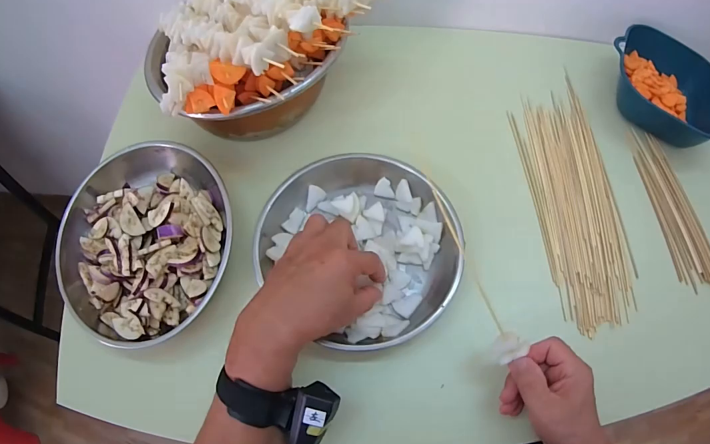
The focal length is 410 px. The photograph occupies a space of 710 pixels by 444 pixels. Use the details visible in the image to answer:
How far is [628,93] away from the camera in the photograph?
1.524ft

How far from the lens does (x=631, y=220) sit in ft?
1.684

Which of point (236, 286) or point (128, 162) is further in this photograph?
point (128, 162)

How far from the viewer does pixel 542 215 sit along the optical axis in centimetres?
45.2

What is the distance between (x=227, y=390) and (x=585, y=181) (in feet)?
1.534

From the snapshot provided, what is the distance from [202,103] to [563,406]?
430mm

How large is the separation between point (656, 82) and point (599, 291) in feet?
1.179

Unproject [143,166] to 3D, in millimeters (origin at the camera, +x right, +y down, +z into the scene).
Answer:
(-319, -70, 553)

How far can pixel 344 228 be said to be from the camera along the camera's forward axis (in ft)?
1.291

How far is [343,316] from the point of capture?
348 mm

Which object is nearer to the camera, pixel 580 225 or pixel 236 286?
pixel 236 286

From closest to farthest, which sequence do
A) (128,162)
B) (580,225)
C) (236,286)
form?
1. (236,286)
2. (580,225)
3. (128,162)

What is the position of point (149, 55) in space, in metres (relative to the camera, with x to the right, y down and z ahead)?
(-0.274, -0.196, 0.451)

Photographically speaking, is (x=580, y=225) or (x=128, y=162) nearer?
(x=580, y=225)

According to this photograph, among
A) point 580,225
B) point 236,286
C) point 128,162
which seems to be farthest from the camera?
point 128,162

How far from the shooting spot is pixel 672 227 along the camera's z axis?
42.8cm

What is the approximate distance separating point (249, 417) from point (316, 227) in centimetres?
18.6

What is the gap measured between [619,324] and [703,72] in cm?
45.5

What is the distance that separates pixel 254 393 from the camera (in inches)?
12.17

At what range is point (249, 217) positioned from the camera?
43.6 cm

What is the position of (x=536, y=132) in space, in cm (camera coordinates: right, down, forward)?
(24.0, -11.7, 50.0)

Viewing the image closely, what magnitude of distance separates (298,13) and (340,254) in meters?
0.225

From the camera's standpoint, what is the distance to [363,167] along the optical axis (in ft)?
1.644
